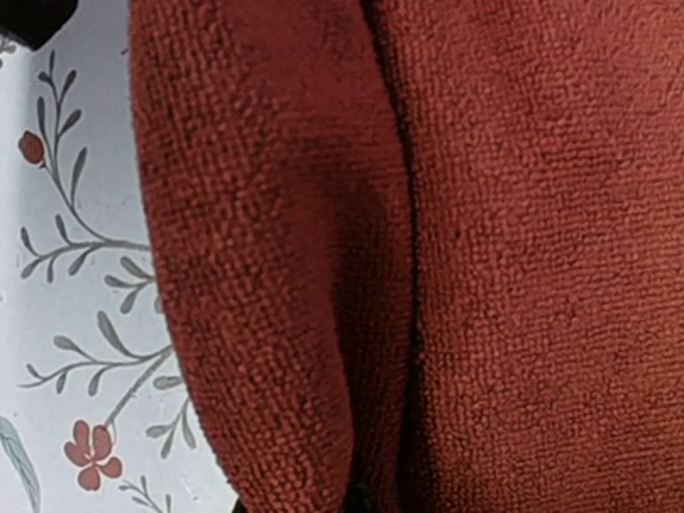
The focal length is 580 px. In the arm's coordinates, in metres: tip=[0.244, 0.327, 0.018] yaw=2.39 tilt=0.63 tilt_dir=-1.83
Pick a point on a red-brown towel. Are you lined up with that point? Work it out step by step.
Red-brown towel: at (486, 115)
Spot straight below the gripper: (314, 474)
Gap right in the picture ≈ 0.033 m
Gap up in the picture ≈ 0.063 m
Picture right, in the arm's axes = (cos(yaw), sin(yaw)) = (cos(2.39), sin(2.39)) = (-0.731, 0.683)
Picture up, in the arm's axes = (-sin(yaw), cos(yaw)) = (-0.683, -0.731)
Move = gap right * picture right + gap up * picture up = 0.033 * (-0.731, 0.683) + 0.063 * (-0.683, -0.731) = (-0.067, -0.024) m
New position = tip + move = (0.244, 0.327) + (-0.067, -0.024) = (0.177, 0.303) m
Length of the move = sqrt((-0.067)^2 + (-0.024)^2) = 0.071 m
Lined up (within 0.02 m)? 0.071 >= 0.02, so no
